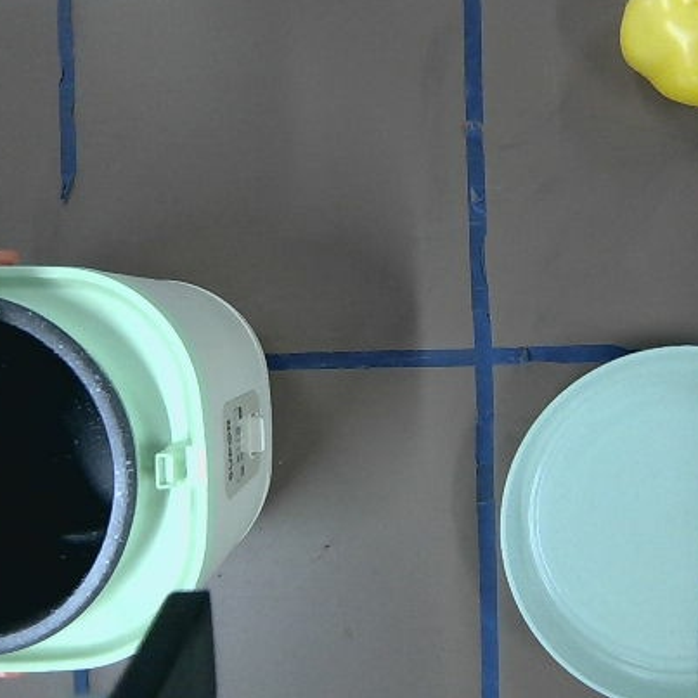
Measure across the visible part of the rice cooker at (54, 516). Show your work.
Actual span ≈ 16.1 cm
Endpoints: (54, 267), (54, 671)
Span in the image = 671 - 267 = 404 px
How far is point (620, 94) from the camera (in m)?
0.460
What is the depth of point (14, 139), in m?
0.493
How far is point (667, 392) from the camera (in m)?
0.448
